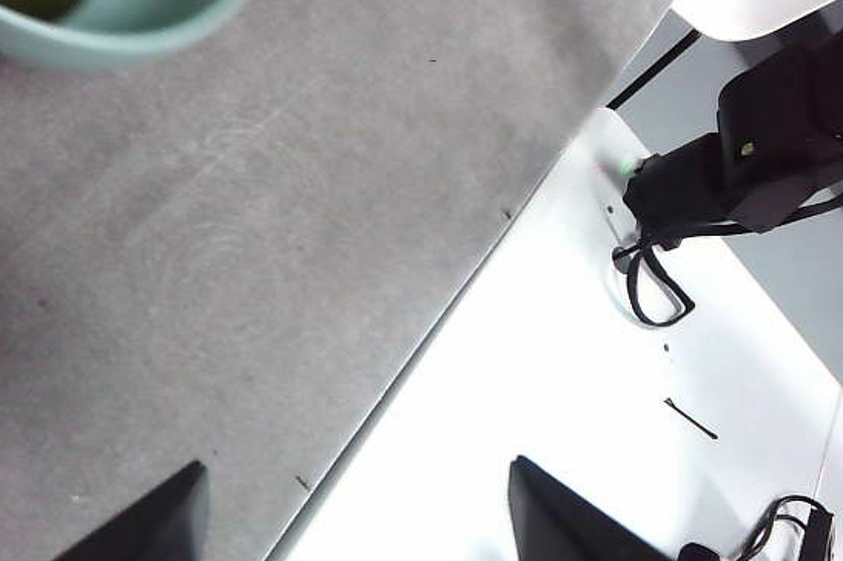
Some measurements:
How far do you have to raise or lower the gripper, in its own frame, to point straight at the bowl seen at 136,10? Up: 8.5 centimeters.
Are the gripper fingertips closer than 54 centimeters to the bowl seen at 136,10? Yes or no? Yes.
